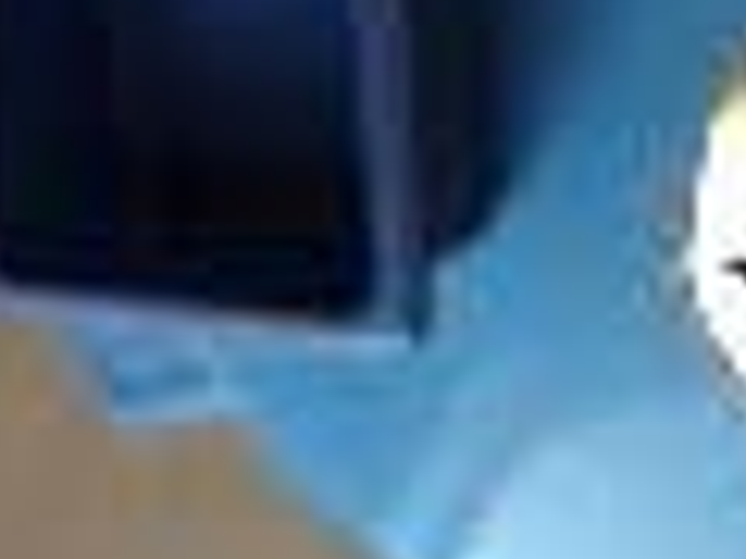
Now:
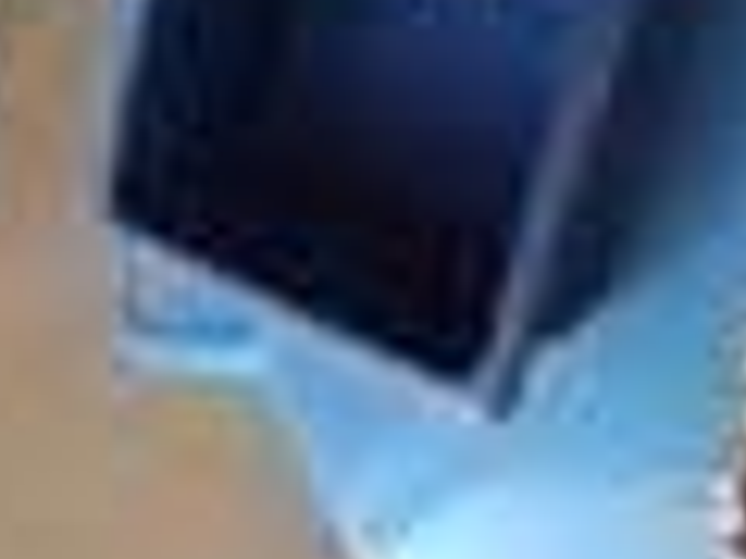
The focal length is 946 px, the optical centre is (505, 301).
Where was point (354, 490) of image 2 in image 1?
[343, 479]
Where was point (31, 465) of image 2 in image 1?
out of view
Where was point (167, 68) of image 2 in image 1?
out of view
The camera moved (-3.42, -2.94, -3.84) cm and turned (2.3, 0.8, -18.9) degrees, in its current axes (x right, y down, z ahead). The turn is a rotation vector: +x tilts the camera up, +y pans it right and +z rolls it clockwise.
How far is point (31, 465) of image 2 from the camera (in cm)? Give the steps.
Match in image 1: out of view, so can't triangulate
Estimated depth ≈ 189.4 cm
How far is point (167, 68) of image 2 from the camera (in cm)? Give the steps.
Match in image 1: out of view, so can't triangulate
Estimated depth ≈ 42.8 cm
